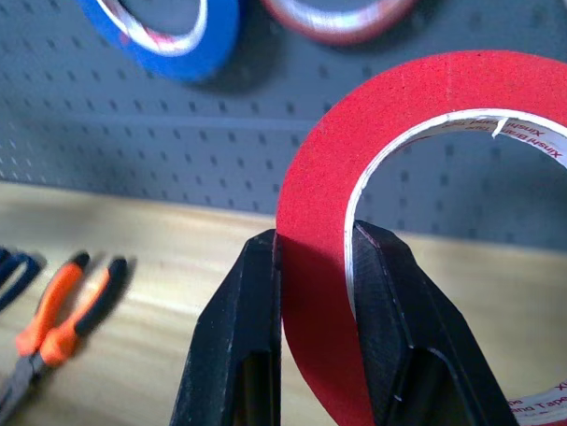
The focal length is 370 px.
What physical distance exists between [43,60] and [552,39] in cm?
32.6

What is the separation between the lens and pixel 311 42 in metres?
0.20

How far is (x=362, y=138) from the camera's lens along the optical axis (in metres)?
0.10

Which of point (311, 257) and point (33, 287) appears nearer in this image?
point (311, 257)

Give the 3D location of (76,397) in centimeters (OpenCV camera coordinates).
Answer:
(-14.1, 12.5, 24.7)

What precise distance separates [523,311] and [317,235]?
200mm

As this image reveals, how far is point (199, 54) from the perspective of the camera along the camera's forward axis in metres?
0.21

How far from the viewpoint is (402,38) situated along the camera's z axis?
0.18 meters

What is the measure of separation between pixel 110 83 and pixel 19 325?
0.693 ft

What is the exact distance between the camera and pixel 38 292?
320 mm

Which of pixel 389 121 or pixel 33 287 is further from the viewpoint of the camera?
pixel 33 287

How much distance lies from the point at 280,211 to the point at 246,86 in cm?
16.0

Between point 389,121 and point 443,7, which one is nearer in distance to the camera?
point 389,121

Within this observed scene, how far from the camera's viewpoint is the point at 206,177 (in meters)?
0.32

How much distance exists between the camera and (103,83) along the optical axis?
27.5cm

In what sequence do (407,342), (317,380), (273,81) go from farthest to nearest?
1. (273,81)
2. (317,380)
3. (407,342)

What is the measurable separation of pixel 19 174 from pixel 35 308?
0.20 m

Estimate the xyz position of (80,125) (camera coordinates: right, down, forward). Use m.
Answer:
(-0.179, -0.077, 0.323)

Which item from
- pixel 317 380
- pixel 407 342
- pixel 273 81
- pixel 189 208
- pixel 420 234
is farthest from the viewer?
pixel 189 208

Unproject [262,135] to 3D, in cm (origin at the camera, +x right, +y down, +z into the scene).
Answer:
(-1.5, -5.5, 26.3)

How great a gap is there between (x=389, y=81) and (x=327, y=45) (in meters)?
0.11

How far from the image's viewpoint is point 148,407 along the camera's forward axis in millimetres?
233

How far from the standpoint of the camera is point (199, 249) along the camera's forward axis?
0.31 metres
